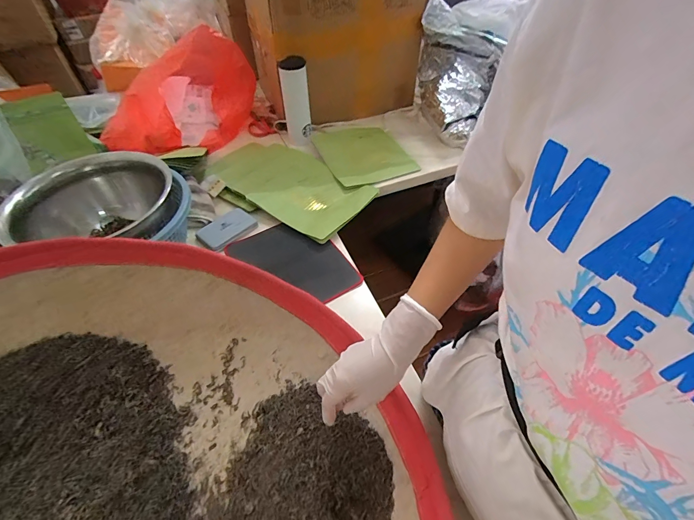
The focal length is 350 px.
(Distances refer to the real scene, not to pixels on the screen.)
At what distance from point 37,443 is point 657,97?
0.71 metres

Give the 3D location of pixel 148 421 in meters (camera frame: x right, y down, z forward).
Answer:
(-0.288, 0.234, 0.505)

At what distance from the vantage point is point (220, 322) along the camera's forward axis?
592 mm

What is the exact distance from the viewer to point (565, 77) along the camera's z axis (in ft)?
0.63

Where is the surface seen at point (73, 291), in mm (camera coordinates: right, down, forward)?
(-435, 50, 554)

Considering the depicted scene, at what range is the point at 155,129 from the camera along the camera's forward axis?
3.078ft

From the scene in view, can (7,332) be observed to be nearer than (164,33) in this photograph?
Yes

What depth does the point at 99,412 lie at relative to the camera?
1.640ft

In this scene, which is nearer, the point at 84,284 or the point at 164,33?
the point at 84,284

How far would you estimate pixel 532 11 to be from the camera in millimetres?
204

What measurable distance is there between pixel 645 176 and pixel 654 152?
11 mm

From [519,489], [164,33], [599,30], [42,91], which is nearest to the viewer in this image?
[599,30]

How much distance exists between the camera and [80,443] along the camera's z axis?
0.47 m

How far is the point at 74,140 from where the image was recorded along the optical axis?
2.750ft

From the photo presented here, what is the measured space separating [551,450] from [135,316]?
0.60m

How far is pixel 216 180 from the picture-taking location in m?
0.85

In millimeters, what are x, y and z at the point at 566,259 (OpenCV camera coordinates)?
(124, 0, 197)

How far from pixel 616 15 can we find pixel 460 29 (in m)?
1.00

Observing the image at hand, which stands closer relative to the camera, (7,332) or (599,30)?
(599,30)

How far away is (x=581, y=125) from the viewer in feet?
0.61

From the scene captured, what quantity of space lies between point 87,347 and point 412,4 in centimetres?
107.4

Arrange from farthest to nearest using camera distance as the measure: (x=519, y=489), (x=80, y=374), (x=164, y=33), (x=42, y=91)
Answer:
(x=164, y=33), (x=42, y=91), (x=80, y=374), (x=519, y=489)

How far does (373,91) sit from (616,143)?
0.99 m
